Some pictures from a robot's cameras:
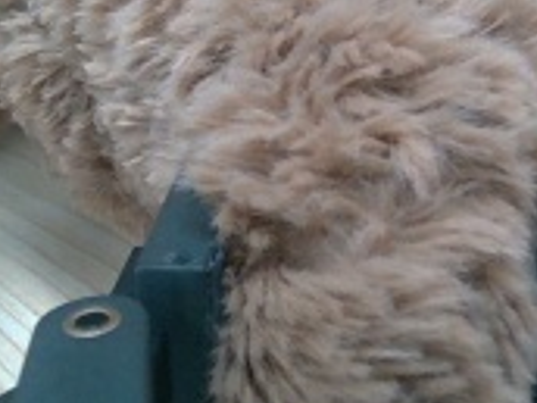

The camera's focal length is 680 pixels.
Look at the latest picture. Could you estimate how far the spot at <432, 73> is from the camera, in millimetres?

The depth of the spot at <432, 73> is 81mm.

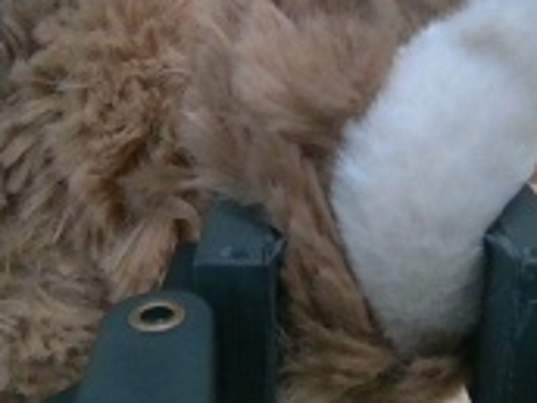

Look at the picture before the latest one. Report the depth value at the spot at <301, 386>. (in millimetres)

The depth of the spot at <301, 386> is 71mm.

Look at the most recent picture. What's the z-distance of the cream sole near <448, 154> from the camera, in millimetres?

Measured from the camera, the cream sole near <448, 154> is 80mm away.

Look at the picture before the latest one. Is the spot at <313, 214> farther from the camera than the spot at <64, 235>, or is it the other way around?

Of the two, the spot at <313, 214> and the spot at <64, 235>, the farther is the spot at <64, 235>.

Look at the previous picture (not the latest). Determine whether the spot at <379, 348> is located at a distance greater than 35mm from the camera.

Yes

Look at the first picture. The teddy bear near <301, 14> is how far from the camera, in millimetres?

Seen from the camera, the teddy bear near <301, 14> lies at a depth of 89mm.

